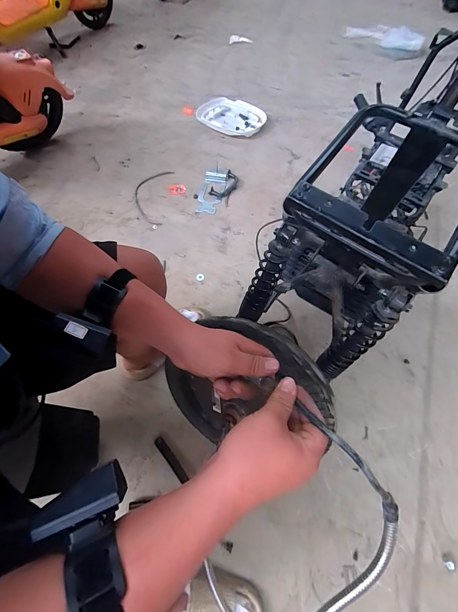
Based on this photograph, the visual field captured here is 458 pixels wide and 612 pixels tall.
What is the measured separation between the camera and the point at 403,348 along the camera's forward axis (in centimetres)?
93.7

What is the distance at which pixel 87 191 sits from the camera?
4.032ft

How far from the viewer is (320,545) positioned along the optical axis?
2.398 feet

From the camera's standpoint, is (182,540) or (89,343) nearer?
(182,540)

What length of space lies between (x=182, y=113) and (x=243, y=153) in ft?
1.520

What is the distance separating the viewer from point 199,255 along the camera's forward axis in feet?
3.565

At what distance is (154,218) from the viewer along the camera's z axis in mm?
1178

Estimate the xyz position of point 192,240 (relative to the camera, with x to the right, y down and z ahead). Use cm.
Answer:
(-14.6, -26.0, 111.8)

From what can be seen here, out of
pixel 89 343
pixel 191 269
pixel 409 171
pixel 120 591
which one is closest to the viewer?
pixel 120 591

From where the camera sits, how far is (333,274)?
2.387ft

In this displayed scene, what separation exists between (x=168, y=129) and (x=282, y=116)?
0.595 m

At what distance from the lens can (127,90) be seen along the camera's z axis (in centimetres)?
158.2

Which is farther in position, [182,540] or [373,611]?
[373,611]

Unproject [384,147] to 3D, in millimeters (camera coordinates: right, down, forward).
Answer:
(460, -484, 891)

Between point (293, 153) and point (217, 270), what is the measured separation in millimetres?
781

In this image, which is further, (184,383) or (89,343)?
(184,383)

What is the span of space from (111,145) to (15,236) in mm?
1331

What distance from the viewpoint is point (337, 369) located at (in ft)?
1.953

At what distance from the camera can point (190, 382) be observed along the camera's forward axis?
2.351ft

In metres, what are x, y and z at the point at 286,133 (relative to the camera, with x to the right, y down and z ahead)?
(0.279, -0.873, 1.452)

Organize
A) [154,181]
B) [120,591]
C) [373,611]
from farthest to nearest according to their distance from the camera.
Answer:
[154,181], [373,611], [120,591]

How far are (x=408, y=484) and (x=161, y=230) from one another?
1.057m

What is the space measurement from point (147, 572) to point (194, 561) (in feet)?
0.115
